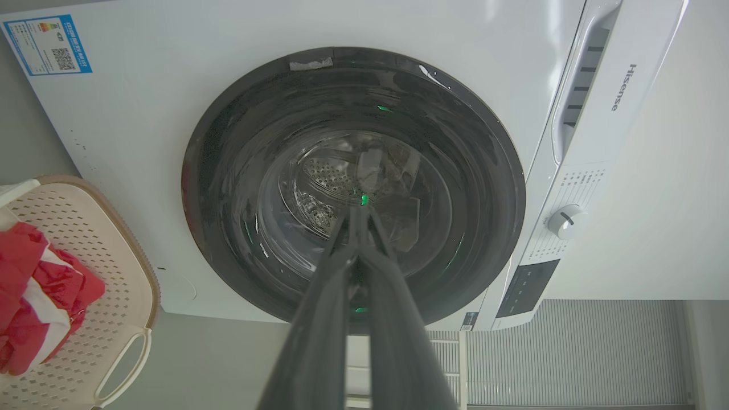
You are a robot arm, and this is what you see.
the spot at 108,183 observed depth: 46.9 centimeters.
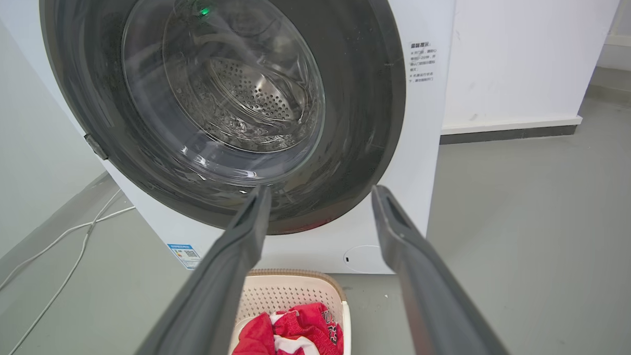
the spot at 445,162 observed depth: 94.7 centimeters.
